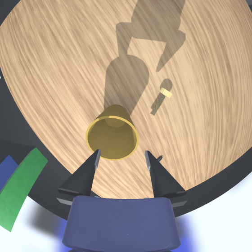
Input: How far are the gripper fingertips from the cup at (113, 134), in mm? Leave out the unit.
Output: 85
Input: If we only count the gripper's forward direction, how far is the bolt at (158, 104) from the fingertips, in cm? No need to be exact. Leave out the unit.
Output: 9
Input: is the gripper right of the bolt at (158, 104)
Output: No
